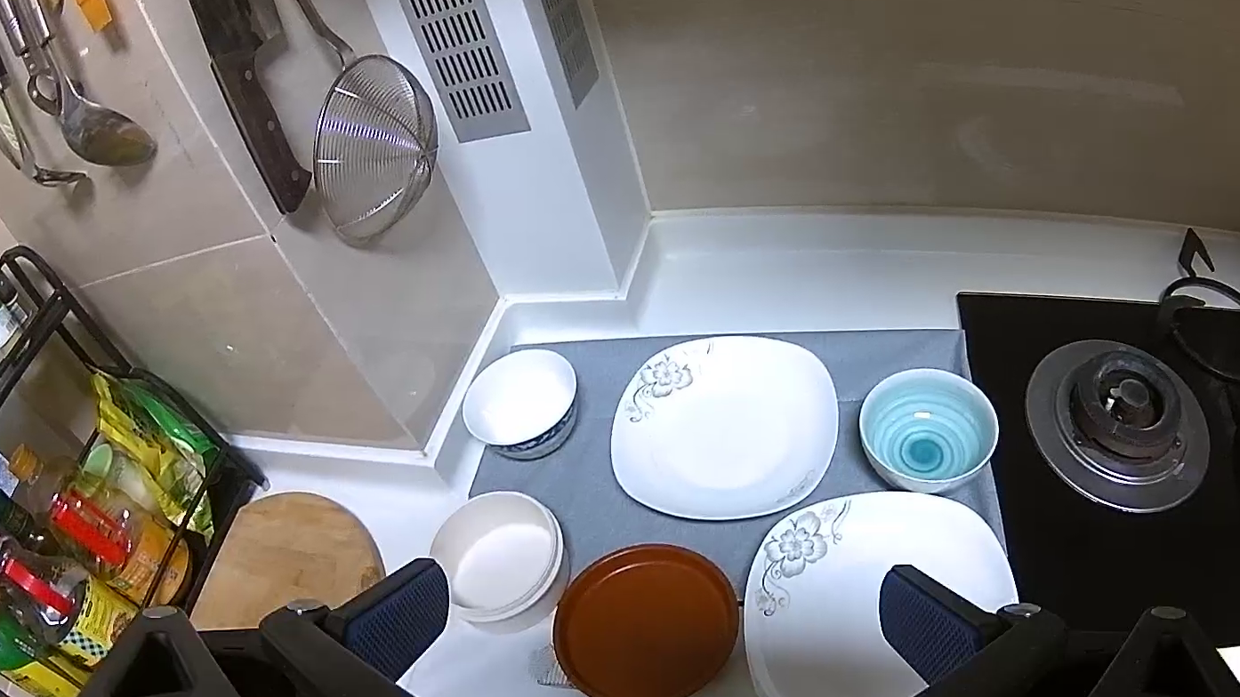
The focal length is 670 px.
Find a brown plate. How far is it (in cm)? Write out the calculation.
Location: (646, 623)
Endpoints: (553, 627), (739, 627)
Span in the image = 739 - 553 = 186 px
Actual span ~ 15.2 cm
Depth = focal length * actual span / span in the image = 670 * 15.2 / 186 = 54.8 cm
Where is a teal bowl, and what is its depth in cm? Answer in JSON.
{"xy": [928, 430], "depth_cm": 58.2}
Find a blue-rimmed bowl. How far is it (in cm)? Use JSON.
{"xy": [521, 408], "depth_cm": 63.6}
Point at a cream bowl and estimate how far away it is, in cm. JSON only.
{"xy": [499, 559], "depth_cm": 58.6}
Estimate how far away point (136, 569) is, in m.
0.531
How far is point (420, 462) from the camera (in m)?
0.627
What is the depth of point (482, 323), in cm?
72.0
